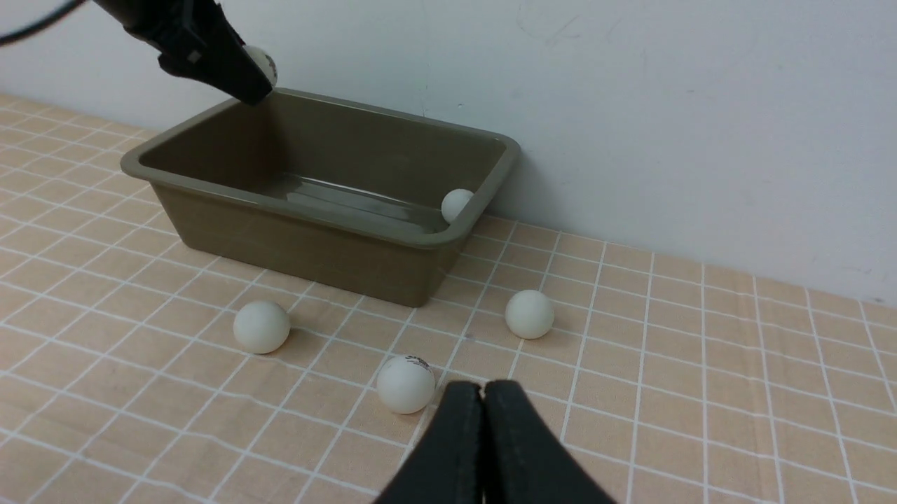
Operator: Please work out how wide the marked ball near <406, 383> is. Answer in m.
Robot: Around 0.041 meters across.
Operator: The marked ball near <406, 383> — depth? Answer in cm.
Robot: It's about 42.5 centimeters away.
